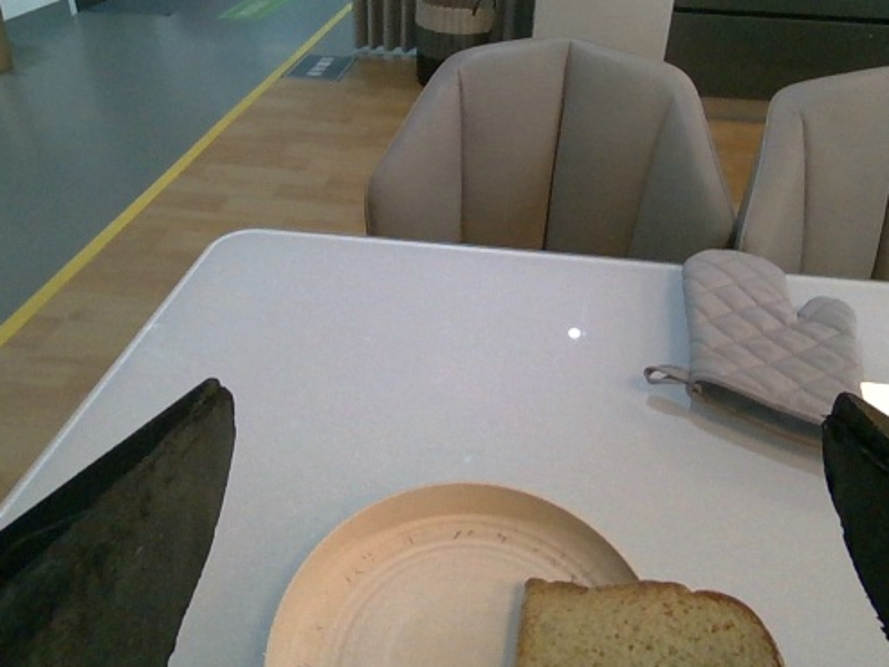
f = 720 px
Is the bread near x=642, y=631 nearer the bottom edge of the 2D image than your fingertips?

Yes

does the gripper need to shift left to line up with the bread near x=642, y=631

No

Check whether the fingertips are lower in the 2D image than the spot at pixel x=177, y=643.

No

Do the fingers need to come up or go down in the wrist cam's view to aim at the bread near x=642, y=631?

Down

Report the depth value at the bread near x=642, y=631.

389 mm

